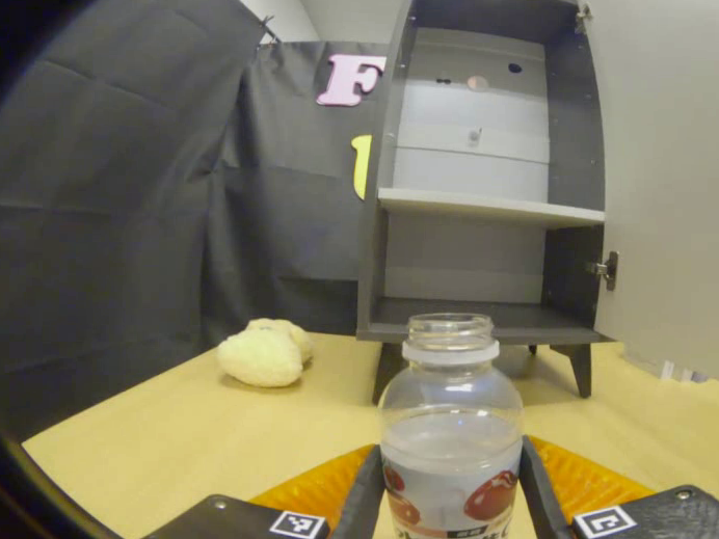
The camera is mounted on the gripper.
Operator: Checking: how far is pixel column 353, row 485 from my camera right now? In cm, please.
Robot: ~9.7 cm
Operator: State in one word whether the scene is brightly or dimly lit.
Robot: Brightly
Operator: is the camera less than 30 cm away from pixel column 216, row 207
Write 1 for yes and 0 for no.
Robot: 0
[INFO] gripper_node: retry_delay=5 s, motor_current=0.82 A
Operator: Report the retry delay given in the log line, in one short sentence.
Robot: The retry delay is 5 s.
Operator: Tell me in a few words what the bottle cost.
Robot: Can't tell from the photo.
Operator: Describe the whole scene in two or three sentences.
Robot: A gripper with orange fingers holds an open, clear bottle with red fruit pictured on its label. Behind it, an empty dark cabinet with its door open stands on a light tan surface, with a pale, soft-looking object to its left. A dark cloth hangs in the background, with a pink letter F and a yellow shape on it.
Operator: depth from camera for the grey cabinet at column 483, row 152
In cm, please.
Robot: ~32.2 cm
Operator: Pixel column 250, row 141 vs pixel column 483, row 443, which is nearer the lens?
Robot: pixel column 483, row 443
